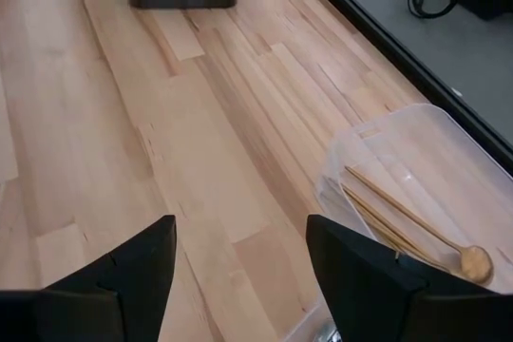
Operator: Which way, and how far, should the hand shift sideways to be centered on the spoon seen at [476, 264]?
Robot: That's 24.6cm to the right.
Operator: How far should the end effector advance along its axis to be level with the spoon seen at [476, 264]?
Robot: 15.7cm forward.
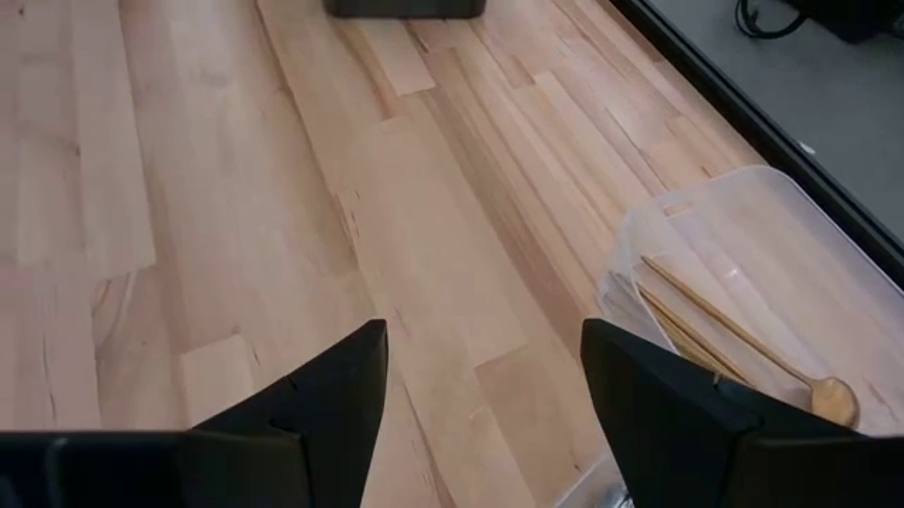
Operator: Which way, and how far, should the hand shift sideways to be centered on the spoon seen at [834, 404]?
Robot: That's 24.7cm to the right.
Operator: How far should the end effector advance along its axis to be level with the spoon seen at [834, 404]?
Robot: 15.5cm forward.
